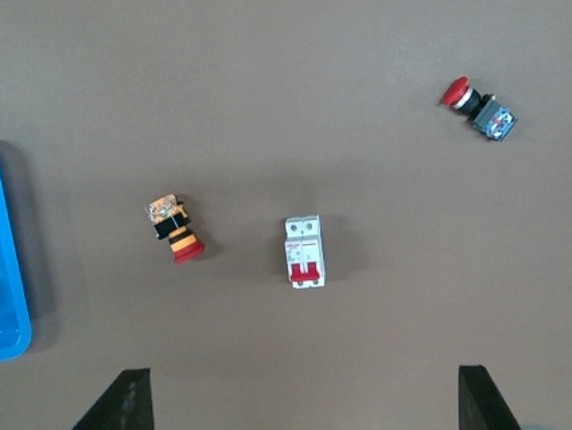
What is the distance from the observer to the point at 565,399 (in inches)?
24.74

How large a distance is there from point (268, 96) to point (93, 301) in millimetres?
331

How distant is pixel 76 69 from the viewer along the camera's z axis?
0.618 meters

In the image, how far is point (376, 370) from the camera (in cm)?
64.9

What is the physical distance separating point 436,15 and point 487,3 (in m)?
0.058

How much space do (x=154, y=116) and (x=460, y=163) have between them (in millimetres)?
361

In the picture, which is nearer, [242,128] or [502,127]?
[502,127]

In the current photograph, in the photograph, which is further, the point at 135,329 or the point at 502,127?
the point at 135,329

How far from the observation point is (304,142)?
23.76 inches

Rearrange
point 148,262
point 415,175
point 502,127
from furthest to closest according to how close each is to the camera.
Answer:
point 148,262 → point 415,175 → point 502,127

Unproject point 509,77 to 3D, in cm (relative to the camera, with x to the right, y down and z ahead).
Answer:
(25.3, -15.6, 56.1)

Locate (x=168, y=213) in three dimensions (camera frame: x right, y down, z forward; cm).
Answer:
(-13.1, -0.2, 60.8)

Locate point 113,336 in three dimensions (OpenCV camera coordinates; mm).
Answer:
(-212, 149, 678)

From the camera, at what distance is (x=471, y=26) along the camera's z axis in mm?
556

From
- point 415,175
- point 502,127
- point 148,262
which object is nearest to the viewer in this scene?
point 502,127

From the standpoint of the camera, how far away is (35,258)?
2.193ft

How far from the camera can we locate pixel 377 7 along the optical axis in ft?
1.852

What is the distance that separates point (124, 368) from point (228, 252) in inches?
7.98

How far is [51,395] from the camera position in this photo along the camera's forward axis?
70.4 centimetres

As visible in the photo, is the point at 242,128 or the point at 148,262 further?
the point at 148,262

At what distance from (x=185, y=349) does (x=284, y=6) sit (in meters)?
0.430

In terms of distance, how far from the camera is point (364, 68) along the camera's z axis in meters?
0.579

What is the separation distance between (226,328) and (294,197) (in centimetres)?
18.4
